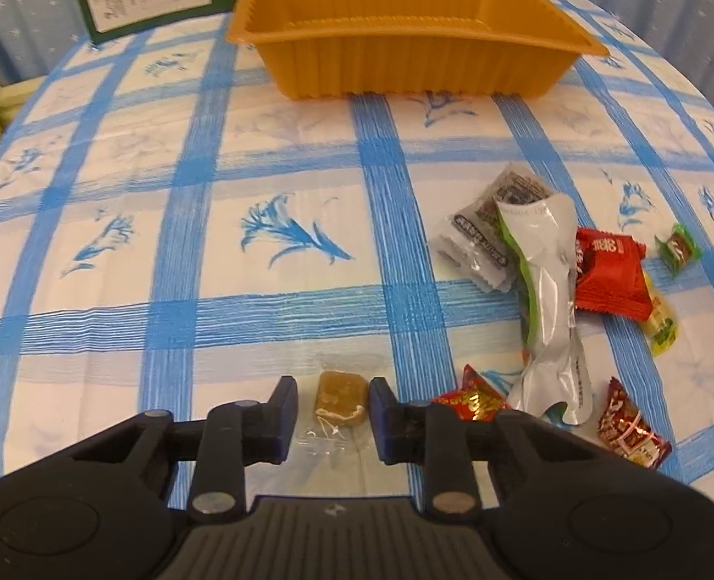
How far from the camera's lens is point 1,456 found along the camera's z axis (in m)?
0.144

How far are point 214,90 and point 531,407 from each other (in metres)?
0.314

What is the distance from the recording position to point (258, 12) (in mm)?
261

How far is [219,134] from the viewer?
10.36 inches

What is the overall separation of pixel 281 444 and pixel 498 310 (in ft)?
0.452

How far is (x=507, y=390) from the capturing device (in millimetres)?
175

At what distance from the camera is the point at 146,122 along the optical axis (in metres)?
0.273

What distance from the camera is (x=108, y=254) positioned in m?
0.211

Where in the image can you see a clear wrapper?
(339, 397)

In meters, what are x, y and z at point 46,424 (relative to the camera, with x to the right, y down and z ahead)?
(-0.157, 0.070, 0.157)

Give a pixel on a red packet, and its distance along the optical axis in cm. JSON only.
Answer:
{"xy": [608, 273], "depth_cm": 18.0}

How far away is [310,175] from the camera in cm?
24.2

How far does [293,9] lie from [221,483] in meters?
0.423

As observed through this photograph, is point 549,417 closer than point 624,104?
Yes

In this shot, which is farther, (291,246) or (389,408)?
(291,246)

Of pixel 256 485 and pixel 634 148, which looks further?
pixel 634 148

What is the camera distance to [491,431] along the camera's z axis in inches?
3.63

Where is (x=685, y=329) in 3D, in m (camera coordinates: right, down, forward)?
(0.199, 0.024, 0.188)

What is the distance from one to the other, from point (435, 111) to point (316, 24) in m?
0.181

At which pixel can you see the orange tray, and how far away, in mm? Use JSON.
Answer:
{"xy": [400, 65], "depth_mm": 250}

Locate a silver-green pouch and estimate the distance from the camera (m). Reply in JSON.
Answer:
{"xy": [548, 290], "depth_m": 0.171}
